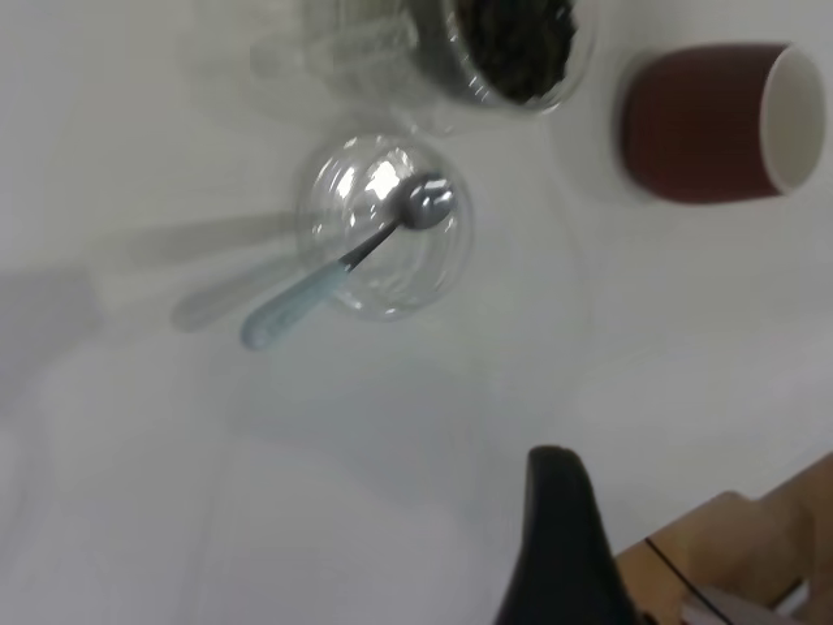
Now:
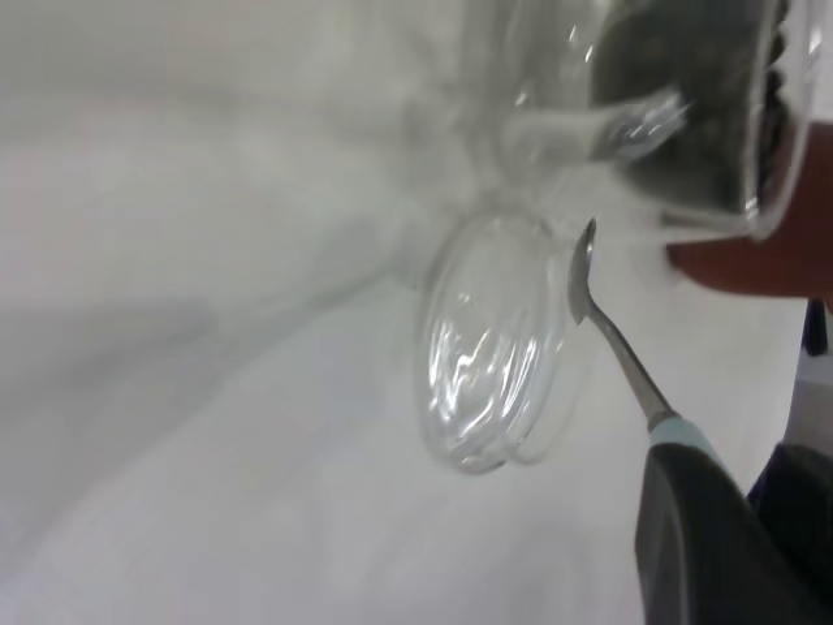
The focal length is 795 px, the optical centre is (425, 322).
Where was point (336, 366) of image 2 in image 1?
[215, 227]
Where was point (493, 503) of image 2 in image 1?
[412, 357]
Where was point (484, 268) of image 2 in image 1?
[361, 170]
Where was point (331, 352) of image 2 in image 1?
[208, 217]
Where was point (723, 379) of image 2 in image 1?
[764, 300]
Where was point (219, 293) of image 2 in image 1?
[105, 170]
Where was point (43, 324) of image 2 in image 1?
out of view
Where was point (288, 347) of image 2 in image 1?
[168, 209]
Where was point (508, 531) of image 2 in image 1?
[437, 385]
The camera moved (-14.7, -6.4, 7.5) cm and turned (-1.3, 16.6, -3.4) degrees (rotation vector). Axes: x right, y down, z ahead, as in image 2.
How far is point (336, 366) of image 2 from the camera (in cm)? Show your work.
In image 1: (215, 227)
Lens distortion: small
Corrected for the turn = (215, 227) rotated by (1.3, -16.6, 3.4) degrees = (-53, 173)
Shift in x = -53 - 336 = -389 px
Pixels from centre = -53 - 425 = -478 px
Depth = (focal length * move right - pixels from centre * move ahead) / shift = (795 * (-14.7) - (-478) * 7.5) / (-389) = (-11686.5 - (-3585)) / (-389) = -8101.5 / (-389) = 20.8 cm
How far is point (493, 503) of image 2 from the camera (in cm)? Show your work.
In image 1: (412, 357)
Lens distortion: small
Corrected for the turn = (412, 357) rotated by (1.3, -16.6, 3.4) degrees = (172, 332)
Shift in x = 172 - 493 = -321 px
Pixels from centre = 172 - 425 = -253 px
Depth = (focal length * move right - pixels from centre * move ahead) / shift = (795 * (-14.7) - (-253) * 7.5) / (-321) = (-11686.5 - (-1897.5)) / (-321) = -9789 / (-321) = 30.5 cm
